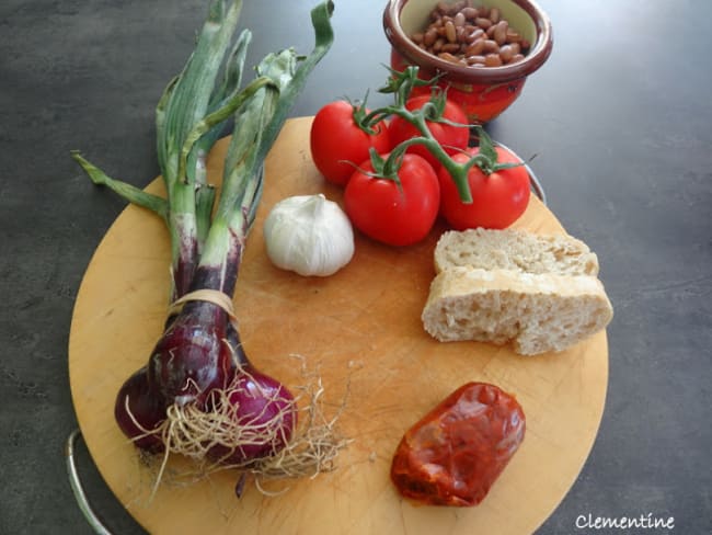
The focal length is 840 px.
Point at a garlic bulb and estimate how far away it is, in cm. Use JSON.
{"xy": [309, 236], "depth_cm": 51.2}
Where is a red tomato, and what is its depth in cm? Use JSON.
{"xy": [394, 202], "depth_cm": 51.3}
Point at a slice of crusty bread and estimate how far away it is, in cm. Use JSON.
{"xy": [516, 308], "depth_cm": 49.3}
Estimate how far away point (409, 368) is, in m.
0.503
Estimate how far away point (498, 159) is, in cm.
52.7
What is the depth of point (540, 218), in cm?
57.1
